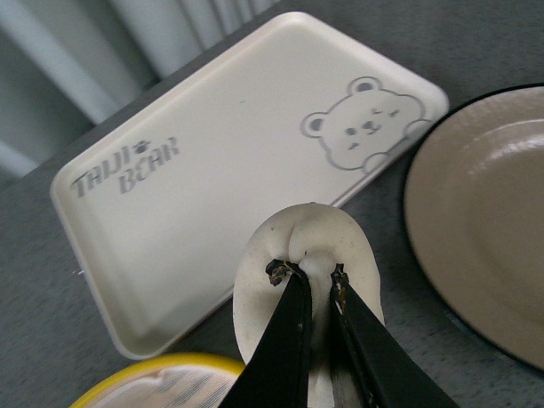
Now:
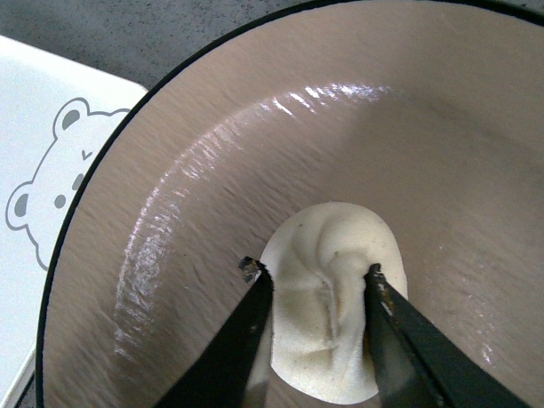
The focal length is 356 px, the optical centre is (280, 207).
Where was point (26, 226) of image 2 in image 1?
[319, 137]
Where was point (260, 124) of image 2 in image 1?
[542, 135]
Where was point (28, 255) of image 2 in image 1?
[318, 155]
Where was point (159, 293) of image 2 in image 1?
[458, 196]
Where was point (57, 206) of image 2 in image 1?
[347, 134]
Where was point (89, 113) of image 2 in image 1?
[380, 88]
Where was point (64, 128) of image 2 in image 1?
[358, 91]
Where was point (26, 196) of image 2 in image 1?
[321, 120]
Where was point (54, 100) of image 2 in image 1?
[352, 71]
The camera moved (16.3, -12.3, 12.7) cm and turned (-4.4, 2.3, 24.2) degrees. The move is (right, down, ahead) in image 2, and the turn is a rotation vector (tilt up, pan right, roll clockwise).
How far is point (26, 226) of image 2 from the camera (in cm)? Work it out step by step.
Same point in image 1: (319, 137)
Lens distortion: small
Without the rotation = (319, 137) rotated by (4.4, -2.3, -24.2) degrees = (267, 102)
Disparity in x = 267 − 26 = 241 px
Pixels from centre = 267 − 280 = -13 px
Depth = (focal length × move right − pixels from centre × move ahead) ÷ disparity = (356 × 16.3 − (-13) × 12.7) ÷ 241 = (5802.8 − (-165.1)) ÷ 241 = 5967.9 ÷ 241 = 24.8 cm
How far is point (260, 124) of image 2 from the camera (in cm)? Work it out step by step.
Same point in image 1: (542, 135)
Lens distortion: small
Without the rotation = (542, 135) rotated by (4.4, -2.3, -24.2) degrees = (471, 10)
Disparity in x = 471 − 260 = 211 px
Pixels from centre = 471 − 280 = 191 px
Depth = (focal length × move right − pixels from centre × move ahead) ÷ disparity = (356 × 16.3 − 191 × 12.7) ÷ 211 = (5802.8 − 2425.7) ÷ 211 = 3377.1 ÷ 211 = 16.0 cm
